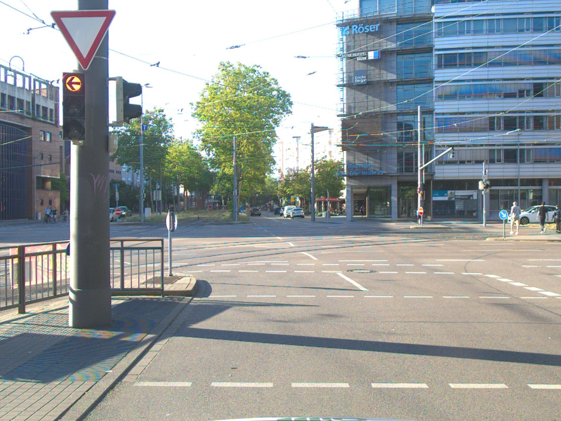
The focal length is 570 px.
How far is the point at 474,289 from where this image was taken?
10918mm

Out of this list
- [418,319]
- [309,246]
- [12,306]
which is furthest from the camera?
[309,246]

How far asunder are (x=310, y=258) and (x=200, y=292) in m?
7.47

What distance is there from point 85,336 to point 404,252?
47.1ft

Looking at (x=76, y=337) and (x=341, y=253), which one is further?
(x=341, y=253)

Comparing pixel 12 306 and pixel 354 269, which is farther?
pixel 354 269

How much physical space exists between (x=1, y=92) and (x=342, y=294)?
7873cm

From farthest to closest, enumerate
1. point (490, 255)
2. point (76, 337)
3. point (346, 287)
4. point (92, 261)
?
point (490, 255), point (346, 287), point (92, 261), point (76, 337)

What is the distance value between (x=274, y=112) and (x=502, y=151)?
2567cm

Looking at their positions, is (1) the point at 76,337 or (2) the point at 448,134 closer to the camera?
(1) the point at 76,337

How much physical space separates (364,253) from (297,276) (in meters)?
6.85

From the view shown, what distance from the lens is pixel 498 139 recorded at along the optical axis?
59.1 m

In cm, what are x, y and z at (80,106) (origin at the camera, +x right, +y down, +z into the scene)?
(-250, -124, 713)

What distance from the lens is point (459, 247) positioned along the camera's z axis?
21431mm

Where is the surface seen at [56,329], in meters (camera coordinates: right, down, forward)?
(-2.85, 1.45, 7.29)

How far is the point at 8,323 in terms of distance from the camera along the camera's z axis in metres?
7.66

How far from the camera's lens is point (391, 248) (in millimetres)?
21390

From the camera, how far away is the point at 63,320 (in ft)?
25.7

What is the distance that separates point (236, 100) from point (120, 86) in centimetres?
6143

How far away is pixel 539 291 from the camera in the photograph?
10.9 meters

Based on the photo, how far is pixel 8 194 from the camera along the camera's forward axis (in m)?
73.0

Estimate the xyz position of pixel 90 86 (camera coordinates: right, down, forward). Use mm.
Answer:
(-2432, -1516, 7317)

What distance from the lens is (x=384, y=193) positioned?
68.2 metres
